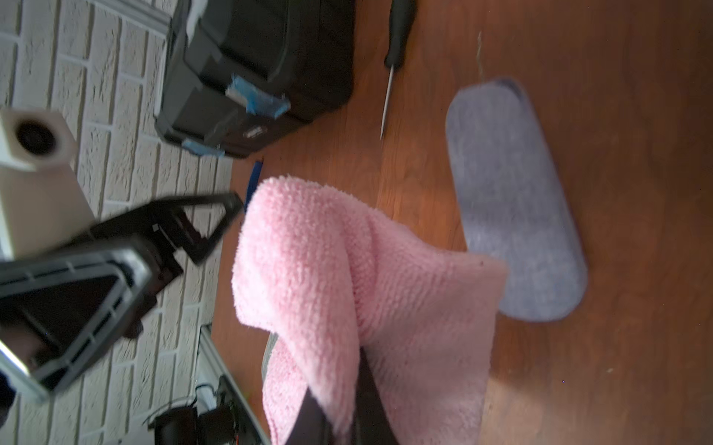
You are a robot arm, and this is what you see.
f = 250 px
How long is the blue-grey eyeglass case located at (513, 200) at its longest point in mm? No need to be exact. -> 165 mm
